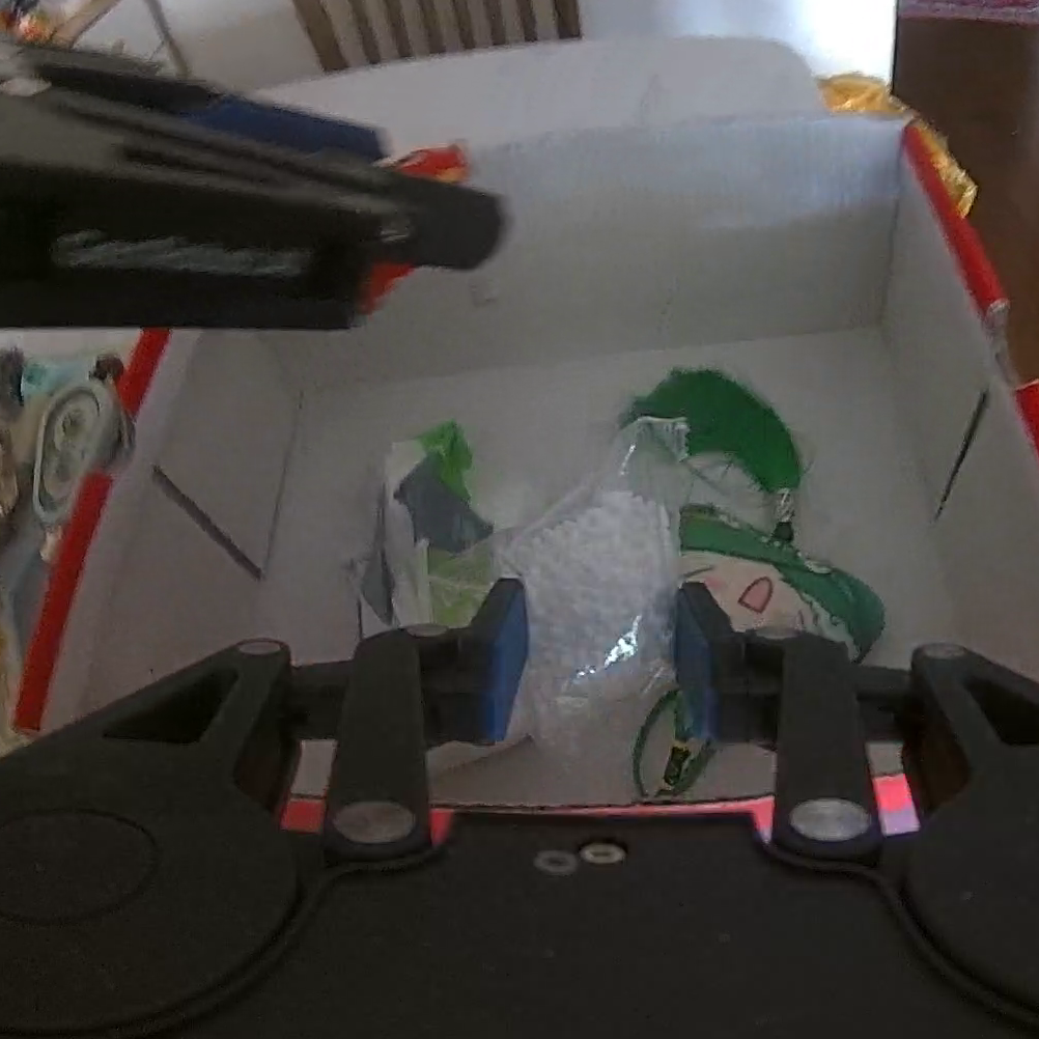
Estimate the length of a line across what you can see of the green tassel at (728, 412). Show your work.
Real span ≈ 3.3 cm
Endpoints: (708, 455), (742, 383)
Span in pixels = √((742 - 708)² + (455 - 383)²) = 80 px
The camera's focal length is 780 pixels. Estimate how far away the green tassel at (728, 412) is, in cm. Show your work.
Depth = focal length · real span / span in pixels = 780 · 3.3 / 80 = 32.2 cm
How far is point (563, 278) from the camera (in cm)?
31.6
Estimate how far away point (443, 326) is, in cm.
33.1
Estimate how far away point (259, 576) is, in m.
0.290
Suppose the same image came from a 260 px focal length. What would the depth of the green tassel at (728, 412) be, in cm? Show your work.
Depth = focal length · real span / span in pixels = 260 · 3.3 / 80 = 10.7 cm
